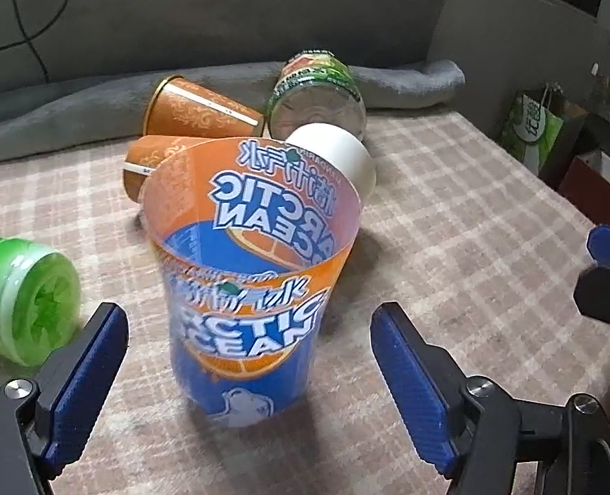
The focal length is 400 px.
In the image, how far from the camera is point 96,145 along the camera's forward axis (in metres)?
0.32

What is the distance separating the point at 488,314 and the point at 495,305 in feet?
0.04

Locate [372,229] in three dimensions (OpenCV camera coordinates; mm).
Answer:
(52, -14, 304)

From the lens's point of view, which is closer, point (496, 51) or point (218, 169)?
point (218, 169)

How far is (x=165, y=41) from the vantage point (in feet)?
1.08

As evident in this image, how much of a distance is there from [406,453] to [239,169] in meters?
0.16

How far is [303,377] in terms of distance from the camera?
0.527 feet

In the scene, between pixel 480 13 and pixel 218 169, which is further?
pixel 480 13

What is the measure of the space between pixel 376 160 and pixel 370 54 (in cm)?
17.9

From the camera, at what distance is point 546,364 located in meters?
0.23

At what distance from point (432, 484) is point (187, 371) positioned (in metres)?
0.14

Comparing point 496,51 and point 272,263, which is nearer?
point 272,263

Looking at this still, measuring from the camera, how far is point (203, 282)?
0.10 meters

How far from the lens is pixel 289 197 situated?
0.14 metres

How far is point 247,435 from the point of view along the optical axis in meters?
0.18

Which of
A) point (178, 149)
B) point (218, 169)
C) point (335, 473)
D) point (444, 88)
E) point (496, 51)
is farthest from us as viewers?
point (496, 51)

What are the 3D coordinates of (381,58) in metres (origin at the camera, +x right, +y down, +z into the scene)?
(0.106, -0.240, 0.468)

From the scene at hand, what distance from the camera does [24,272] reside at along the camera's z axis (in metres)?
0.15

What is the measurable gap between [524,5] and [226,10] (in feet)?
1.70

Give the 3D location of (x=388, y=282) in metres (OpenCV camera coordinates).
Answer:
(0.057, 0.024, 0.267)

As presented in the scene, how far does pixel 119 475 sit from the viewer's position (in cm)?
15.1

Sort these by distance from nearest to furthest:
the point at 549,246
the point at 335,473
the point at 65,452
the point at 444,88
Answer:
the point at 65,452 → the point at 335,473 → the point at 549,246 → the point at 444,88

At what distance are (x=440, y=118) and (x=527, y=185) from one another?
143mm
